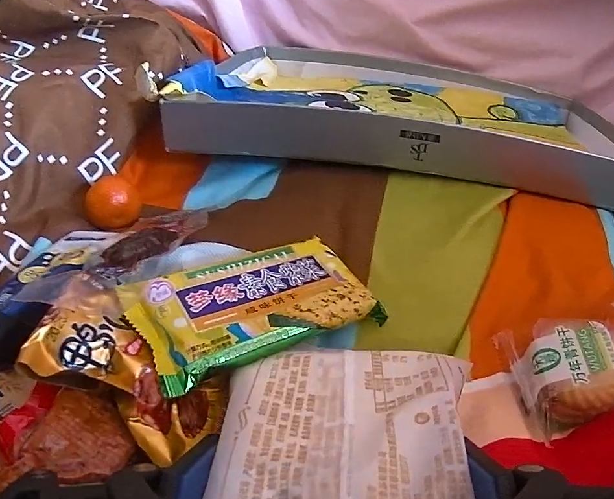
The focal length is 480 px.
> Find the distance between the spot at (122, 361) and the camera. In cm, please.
Maybe 15.9 centimeters.
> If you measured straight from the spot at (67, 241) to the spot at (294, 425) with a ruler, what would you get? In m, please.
Approximately 0.184 meters.
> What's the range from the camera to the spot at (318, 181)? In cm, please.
The spot at (318, 181) sits about 29.9 centimeters away.
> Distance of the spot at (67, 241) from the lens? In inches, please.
9.6 inches.
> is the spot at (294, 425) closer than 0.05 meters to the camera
Nope
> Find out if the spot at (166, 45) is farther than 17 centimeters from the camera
Yep
